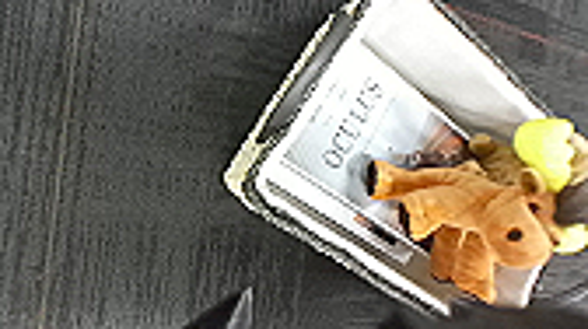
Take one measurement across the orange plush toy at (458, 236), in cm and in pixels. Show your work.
Physical size ≈ 12.5 cm
Opposite edges: (455, 279), (463, 171)
Size in pixels = √((463 - 455)² + (279 - 171)²) = 108 px
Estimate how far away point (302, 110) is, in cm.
29.1
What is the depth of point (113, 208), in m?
0.404
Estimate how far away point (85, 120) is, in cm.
38.7
